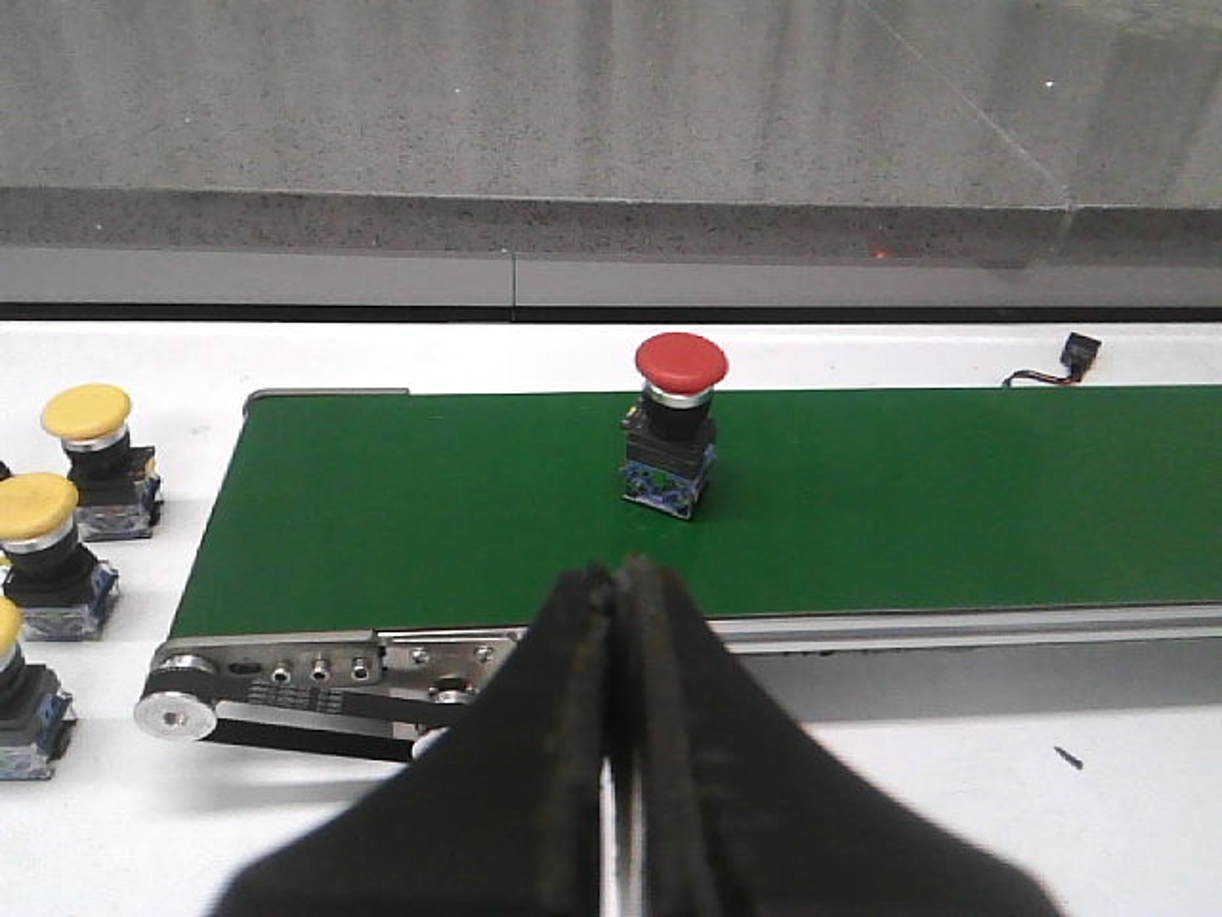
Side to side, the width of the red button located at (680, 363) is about 37 millimetres.
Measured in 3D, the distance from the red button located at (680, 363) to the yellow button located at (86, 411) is 278 millimetres.
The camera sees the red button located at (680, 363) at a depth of 380 millimetres.
